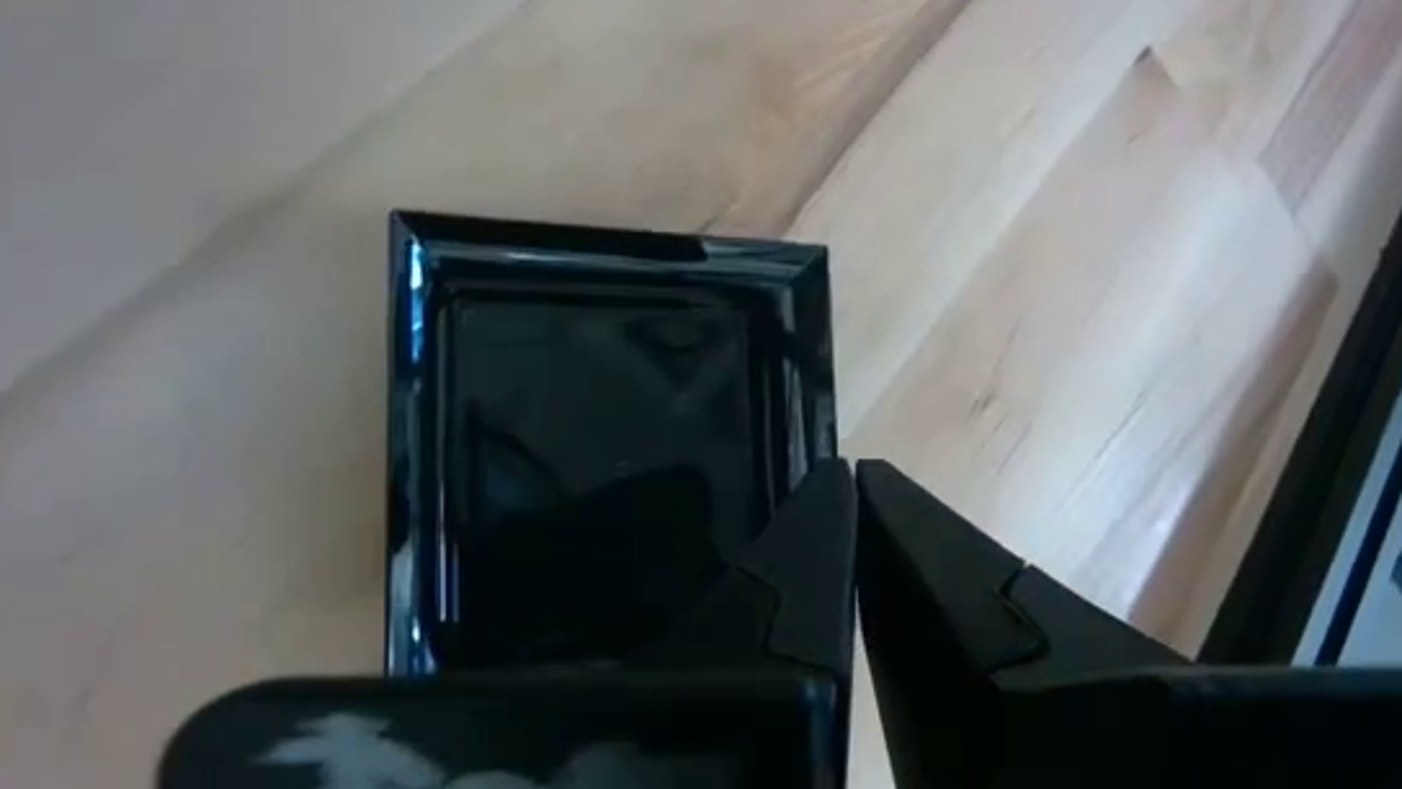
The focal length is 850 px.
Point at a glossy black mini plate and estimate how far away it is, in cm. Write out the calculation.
Location: (617, 403)
Edge pixels: (389, 443), (832, 447)
Size in pixels = sqrt((832 - 389)^2 + (447 - 443)^2) = 443 px
True size: about 6.2 cm
Distance from the camera = focal length * true size / size in pixels = 850 * 6.2 / 443 = 11.9 cm
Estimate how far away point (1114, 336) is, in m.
0.183
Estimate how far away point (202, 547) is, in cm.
10.2
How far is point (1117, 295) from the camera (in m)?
0.185
